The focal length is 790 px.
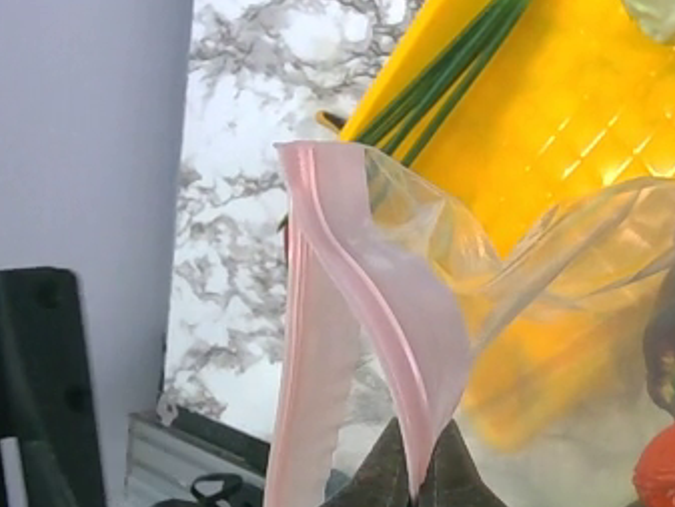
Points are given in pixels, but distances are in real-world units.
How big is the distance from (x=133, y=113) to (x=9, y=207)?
0.156 metres

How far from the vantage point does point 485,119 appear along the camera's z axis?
0.531 meters

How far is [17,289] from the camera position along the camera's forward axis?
0.245 metres

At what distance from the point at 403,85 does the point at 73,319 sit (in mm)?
323

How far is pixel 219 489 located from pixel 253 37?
1.355 feet

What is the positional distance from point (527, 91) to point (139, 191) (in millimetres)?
488

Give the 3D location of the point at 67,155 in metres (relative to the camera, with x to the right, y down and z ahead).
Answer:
(-0.257, -0.093, 0.818)

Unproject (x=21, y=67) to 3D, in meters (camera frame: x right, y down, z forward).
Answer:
(-0.286, -0.168, 0.787)

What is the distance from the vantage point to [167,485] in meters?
0.821

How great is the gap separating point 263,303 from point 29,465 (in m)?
0.482

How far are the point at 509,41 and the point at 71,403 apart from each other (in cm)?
38.6

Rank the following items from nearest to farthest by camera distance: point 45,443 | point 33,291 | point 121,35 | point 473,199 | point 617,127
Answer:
point 45,443, point 33,291, point 617,127, point 473,199, point 121,35

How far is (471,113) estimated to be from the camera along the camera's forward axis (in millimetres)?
540

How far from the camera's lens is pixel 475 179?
0.534 metres

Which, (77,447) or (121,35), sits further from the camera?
(121,35)

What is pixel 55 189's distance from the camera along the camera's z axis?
0.813 m

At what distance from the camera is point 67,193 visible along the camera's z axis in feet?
2.689

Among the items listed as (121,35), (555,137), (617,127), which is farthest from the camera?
(121,35)

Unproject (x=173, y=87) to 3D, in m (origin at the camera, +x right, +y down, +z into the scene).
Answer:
(-0.169, -0.173, 0.882)

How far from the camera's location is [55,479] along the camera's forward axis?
0.218 meters

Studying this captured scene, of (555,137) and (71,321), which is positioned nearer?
(71,321)

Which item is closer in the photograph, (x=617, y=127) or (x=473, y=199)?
(x=617, y=127)

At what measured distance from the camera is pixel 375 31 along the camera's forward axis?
623mm
